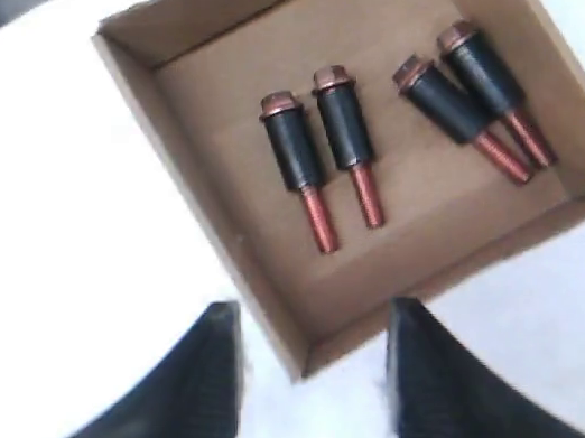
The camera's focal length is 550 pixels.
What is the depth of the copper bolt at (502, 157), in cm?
23.8
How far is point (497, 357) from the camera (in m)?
0.234
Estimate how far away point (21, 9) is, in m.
0.241
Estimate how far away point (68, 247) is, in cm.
23.6
